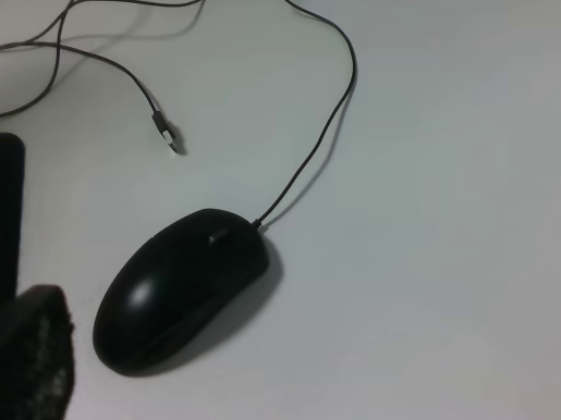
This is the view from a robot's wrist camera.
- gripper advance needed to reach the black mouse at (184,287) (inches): 8.4
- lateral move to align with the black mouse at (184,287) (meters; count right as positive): -0.060
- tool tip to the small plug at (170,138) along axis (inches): 13.6
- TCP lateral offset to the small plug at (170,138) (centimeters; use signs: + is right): -8.5
